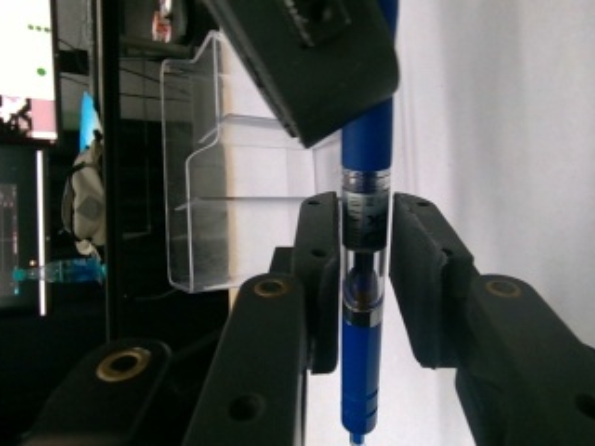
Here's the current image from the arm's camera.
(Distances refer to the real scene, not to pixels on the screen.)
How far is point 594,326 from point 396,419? Somewhere around 126 millimeters.
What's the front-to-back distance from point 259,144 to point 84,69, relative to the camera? Estimated 1414 millimeters.
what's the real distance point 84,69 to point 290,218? Close to 1724 millimeters.
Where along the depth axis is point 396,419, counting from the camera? About 217 millimeters.
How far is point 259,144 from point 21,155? 1633 millimeters or so.
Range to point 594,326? 124 millimeters.
